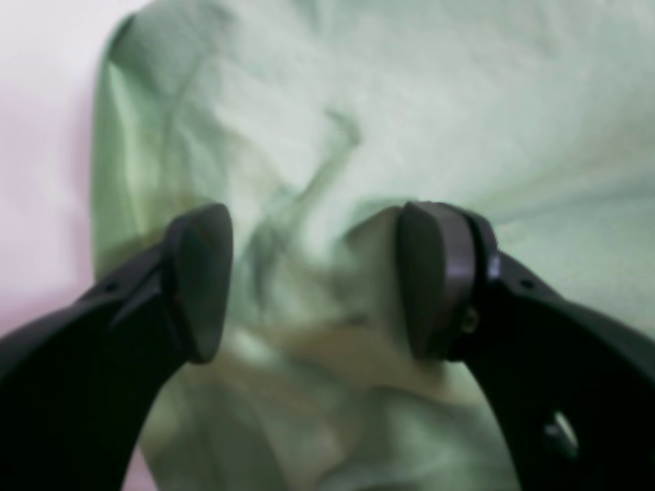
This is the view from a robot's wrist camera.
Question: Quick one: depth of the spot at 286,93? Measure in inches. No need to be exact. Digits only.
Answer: 4

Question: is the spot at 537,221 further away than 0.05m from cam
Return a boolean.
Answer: true

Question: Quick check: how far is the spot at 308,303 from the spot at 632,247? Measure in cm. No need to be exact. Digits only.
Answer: 10

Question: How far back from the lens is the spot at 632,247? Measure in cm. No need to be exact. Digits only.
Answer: 12

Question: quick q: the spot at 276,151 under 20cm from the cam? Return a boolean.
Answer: true

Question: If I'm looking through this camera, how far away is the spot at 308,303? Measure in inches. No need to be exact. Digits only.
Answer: 4

